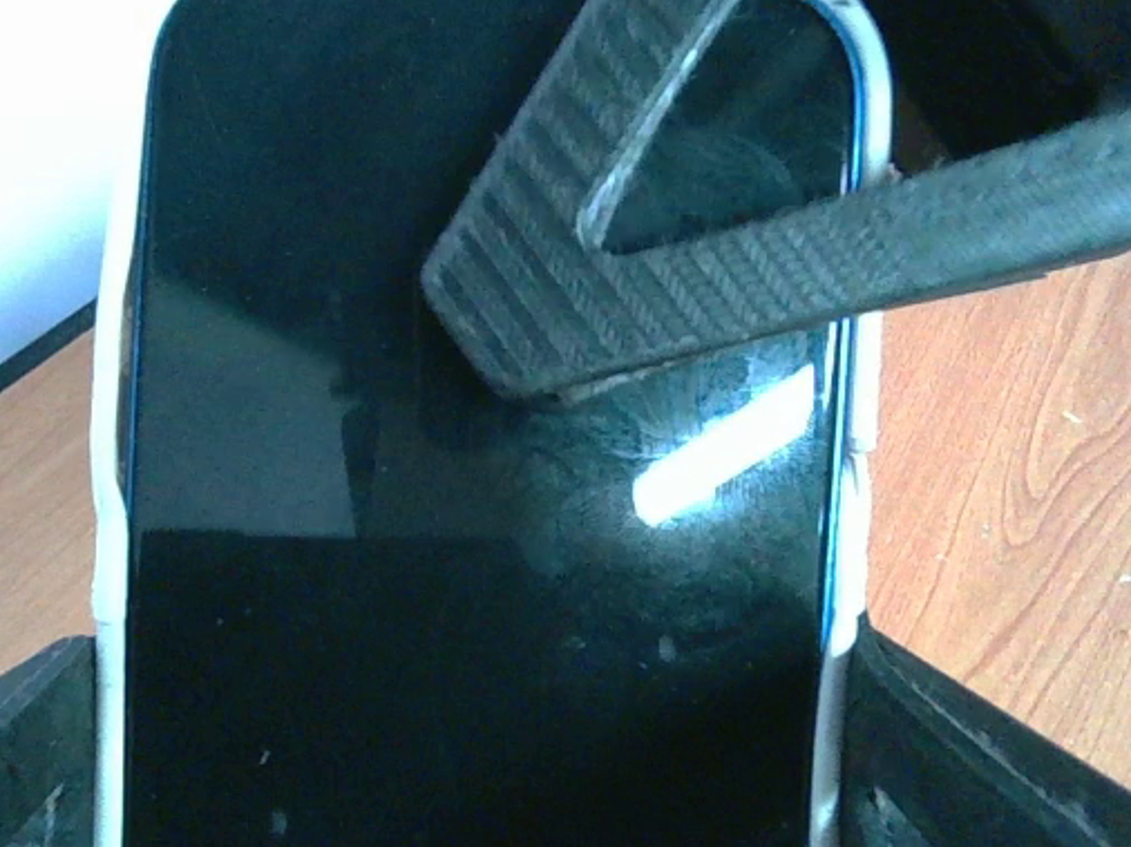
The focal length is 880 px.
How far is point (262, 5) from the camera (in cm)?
8.3
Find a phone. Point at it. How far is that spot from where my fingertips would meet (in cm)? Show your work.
Where the fingertips would meet: pixel (461, 689), depth ≈ 9.5 cm
Phone: pixel (443, 640), depth ≈ 8.2 cm
Forward = object depth - fingertip depth = 8.2 - 9.5 = -1.3 cm
Right of the fingertips ≈ -0.2 cm
Down from the fingertips ≈ -0.9 cm
Distance = sqrt(forward^2 + right^2 + down^2) = sqrt((-1.3)^2 + (-0.2)^2 + (-0.9)^2) = 1.6 cm
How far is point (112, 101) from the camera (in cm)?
41.5
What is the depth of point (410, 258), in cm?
8.4
